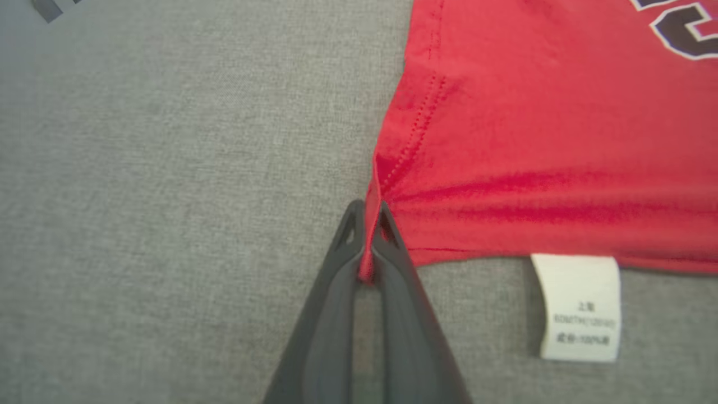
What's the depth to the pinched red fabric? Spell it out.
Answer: three inches
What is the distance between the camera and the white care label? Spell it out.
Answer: three inches
